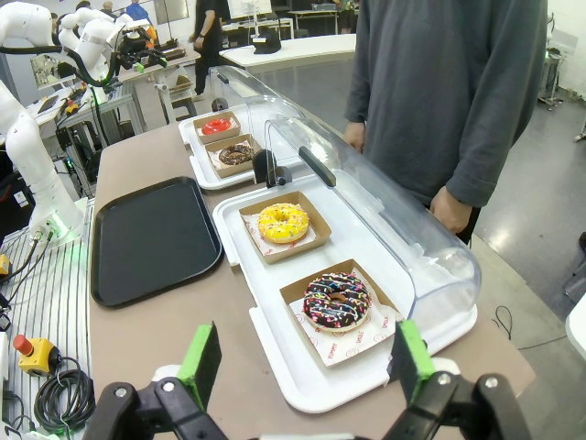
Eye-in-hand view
In this image, the depth of the surface at column 212, row 288 is roughly 530 millimeters.
The distance from the camera to the surface at column 94, row 256 is 599 millimeters.
The surface at column 369, row 57 sits 658 millimeters from the camera.
Measured from the camera, the surface at column 124, row 301 is 509 millimeters away.
As far as I can tell, the surface at column 439, row 161 is 589 millimeters from the camera.
As the crow flies, the surface at column 212, row 288 to the surface at column 369, row 57 is 582 millimeters.
